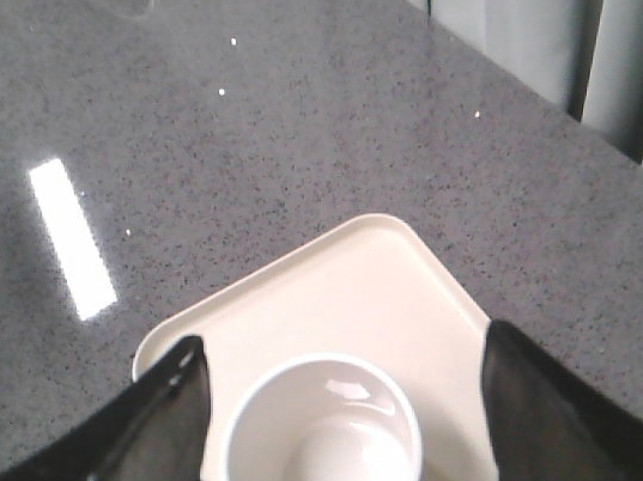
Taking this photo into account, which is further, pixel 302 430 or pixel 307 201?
pixel 307 201

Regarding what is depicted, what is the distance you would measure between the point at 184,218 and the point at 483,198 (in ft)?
0.807

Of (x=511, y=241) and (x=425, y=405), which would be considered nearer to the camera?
(x=425, y=405)

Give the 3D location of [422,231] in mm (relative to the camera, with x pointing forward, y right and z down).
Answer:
(452, 78, -7)

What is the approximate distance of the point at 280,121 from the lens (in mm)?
550

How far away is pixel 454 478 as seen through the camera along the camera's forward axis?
0.347 meters

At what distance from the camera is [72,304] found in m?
0.469

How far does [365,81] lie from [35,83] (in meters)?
0.364

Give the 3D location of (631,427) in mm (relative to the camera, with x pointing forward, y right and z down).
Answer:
(77, 40, 24)

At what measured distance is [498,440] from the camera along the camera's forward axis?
0.350ft

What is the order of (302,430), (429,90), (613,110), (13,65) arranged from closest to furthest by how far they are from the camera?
(302,430), (613,110), (429,90), (13,65)

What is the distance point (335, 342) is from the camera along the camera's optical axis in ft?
1.339

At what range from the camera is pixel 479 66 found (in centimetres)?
54.9

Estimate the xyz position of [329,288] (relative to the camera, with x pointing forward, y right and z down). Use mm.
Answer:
(434, 6, 35)

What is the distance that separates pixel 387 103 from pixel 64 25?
16.78 inches

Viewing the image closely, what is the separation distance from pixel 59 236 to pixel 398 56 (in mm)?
354

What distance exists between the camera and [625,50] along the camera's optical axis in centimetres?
42.4

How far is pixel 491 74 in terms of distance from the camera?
1.772 feet

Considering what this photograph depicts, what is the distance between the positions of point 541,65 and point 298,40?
25.4 cm

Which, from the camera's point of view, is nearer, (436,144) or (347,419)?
(347,419)

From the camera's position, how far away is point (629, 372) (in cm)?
36.5

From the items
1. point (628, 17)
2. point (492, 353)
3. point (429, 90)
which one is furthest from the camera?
point (429, 90)

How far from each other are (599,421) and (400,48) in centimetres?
55.1
